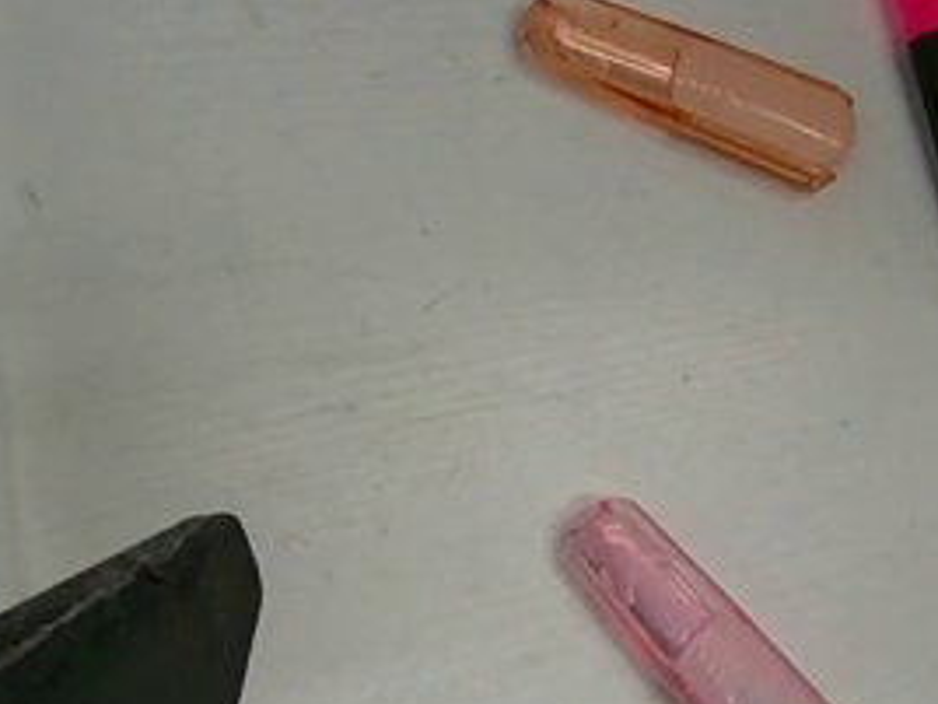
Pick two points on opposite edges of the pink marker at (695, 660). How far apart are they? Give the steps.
True size ≈ 2.5 cm
Edge pixels: (661, 689), (746, 617)
Size in the image = √((746 - 661)² + (689 - 617)²) = 111 px
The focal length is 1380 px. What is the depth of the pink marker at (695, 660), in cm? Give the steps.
Distance = focal length × true size / size in the image = 1380 × 2.5 / 111 = 31.1 cm
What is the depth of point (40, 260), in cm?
28.4
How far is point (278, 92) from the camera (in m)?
0.306
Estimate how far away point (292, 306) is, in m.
0.301
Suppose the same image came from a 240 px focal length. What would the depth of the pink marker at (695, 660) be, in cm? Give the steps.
Distance = focal length × true size / size in the image = 240 × 2.5 / 111 = 5.4 cm
